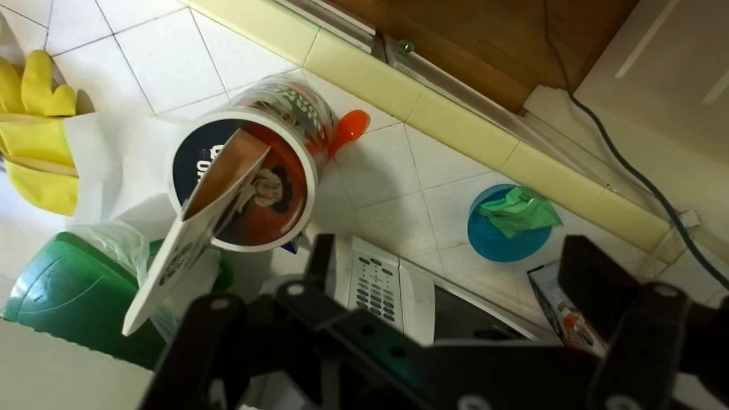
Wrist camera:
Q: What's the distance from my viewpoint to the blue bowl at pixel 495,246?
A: I'd say 0.632 m.
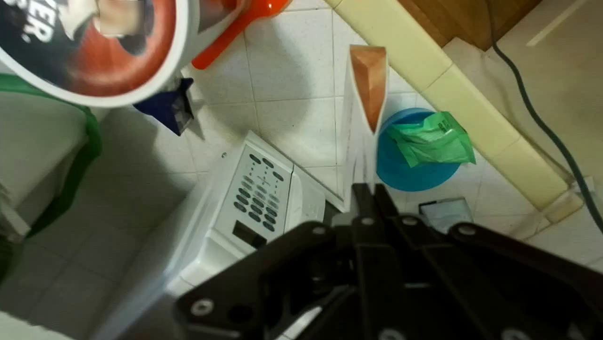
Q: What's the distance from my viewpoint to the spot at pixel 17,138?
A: I'd say 0.315 m.
